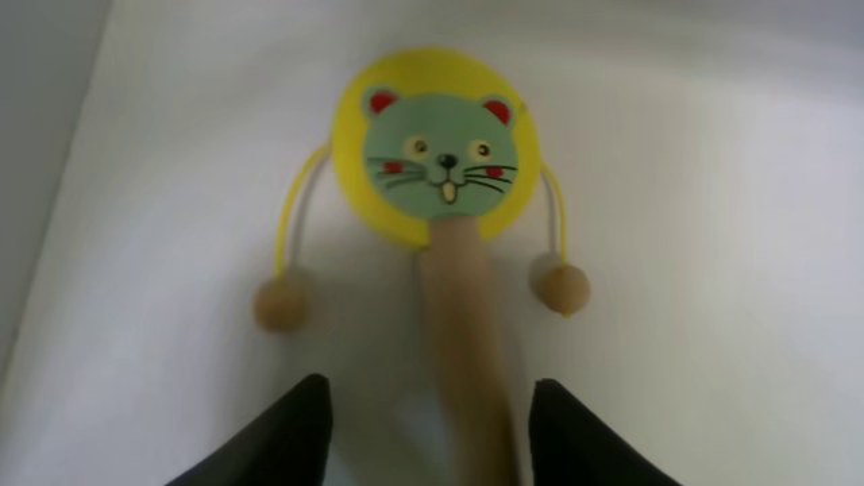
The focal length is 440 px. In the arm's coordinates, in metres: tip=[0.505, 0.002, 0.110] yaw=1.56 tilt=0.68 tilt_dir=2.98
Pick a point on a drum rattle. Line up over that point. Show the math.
Drum rattle: pixel (442, 153)
Going straight down, the gripper lands at: (428, 379)
Gap right in the image ≈ 0.001 m
Gap up in the image ≈ 0.055 m
Image right, in the arm's axes = (cos(yaw), sin(yaw)) = (cos(1.56), sin(1.56)) = (0.011, 1.000)
Image up, in the arm's axes = (-sin(yaw), cos(yaw)) = (-1.000, 0.011)
Move = gap right × image right + gap up × image up = 0.001 × (0.011, 1.000) + 0.055 × (-1.000, 0.011) = (-0.055, 0.002) m
Target = tip + move = (0.505, 0.002) + (-0.055, 0.002) = (0.450, 0.004) m
Distance to move = √((-0.055)² + 0.002²) = 0.055 m
Lined up to begin with (within 0.02 m)? 0.055 ≥ 0.02, so no
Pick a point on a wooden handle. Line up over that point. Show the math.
Wooden handle: pixel (463, 336)
Going straight down, the gripper lands at: (428, 379)
Gap right in the image ≈ 0.008 m
Gap up in the image ≈ 0.010 m
Image right, in the arm's axes = (cos(yaw), sin(yaw)) = (cos(1.56), sin(1.56)) = (0.011, 1.000)
Image up, in the arm's axes = (-sin(yaw), cos(yaw)) = (-1.000, 0.011)
Move = gap right × image right + gap up × image up = 0.008 × (0.011, 1.000) + 0.010 × (-1.000, 0.011) = (-0.010, 0.008) m
Target = tip + move = (0.505, 0.002) + (-0.010, 0.008) = (0.495, 0.010) m
Distance to move = √((-0.010)² + 0.008²) = 0.013 m
Lined up to begin with (within 0.02 m)? 0.013 < 0.02, so yes
